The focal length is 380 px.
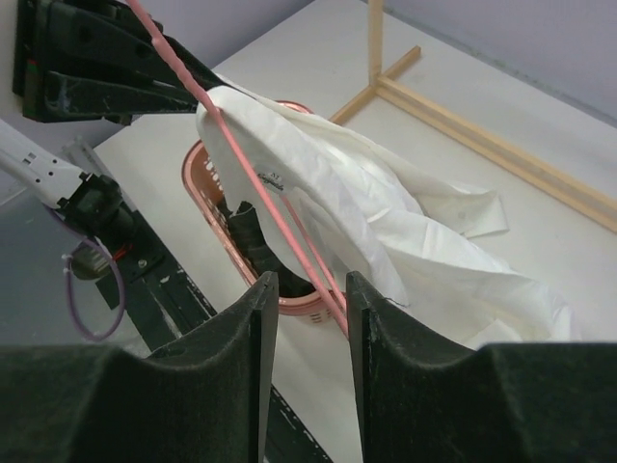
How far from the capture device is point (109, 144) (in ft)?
2.621

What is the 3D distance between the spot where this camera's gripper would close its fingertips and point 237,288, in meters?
0.476

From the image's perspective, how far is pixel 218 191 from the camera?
57.2 cm

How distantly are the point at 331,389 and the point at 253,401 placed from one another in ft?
1.535

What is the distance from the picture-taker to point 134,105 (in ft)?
0.745

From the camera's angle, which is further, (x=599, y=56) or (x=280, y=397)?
(x=599, y=56)

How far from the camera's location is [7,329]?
620 millimetres

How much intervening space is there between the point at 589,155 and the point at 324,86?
0.500 meters

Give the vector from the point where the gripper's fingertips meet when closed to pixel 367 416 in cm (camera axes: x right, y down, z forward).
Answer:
(1.3, 2.5, -6.5)

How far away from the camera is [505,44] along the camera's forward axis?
737 mm

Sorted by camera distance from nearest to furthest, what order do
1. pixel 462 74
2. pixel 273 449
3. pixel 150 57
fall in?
pixel 150 57, pixel 273 449, pixel 462 74

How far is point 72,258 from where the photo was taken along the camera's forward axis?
2.170ft

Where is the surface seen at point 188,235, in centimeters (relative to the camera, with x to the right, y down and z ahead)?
(-22.2, -0.1, 66.4)

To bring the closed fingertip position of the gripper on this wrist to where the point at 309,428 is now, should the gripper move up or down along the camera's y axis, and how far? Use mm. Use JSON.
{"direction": "down", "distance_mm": 239}

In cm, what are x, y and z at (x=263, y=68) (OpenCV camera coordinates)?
(-11.4, -37.3, 83.9)

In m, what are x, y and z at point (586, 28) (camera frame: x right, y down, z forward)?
(0.446, -0.341, 0.614)

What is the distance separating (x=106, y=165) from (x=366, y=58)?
23.25 inches

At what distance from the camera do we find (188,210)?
688 millimetres

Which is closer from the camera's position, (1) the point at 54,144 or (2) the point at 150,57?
(2) the point at 150,57

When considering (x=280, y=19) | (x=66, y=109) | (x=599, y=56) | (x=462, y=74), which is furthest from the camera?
(x=280, y=19)

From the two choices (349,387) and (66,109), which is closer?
(66,109)

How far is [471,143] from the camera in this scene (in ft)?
2.138

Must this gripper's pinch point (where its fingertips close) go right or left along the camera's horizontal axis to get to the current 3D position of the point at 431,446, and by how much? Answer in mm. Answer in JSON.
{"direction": "right", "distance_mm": 17}

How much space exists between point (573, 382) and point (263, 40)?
0.986 meters

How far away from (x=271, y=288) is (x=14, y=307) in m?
0.725

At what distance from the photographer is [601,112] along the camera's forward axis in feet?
2.178

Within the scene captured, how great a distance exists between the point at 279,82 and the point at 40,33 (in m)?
0.670
